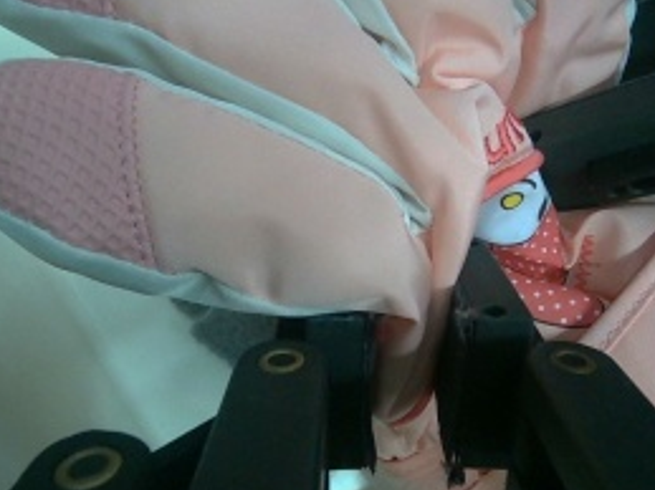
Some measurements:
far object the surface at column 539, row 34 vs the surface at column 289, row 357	the surface at column 539, row 34
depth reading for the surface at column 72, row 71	6.7 cm
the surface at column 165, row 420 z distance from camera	19.2 cm
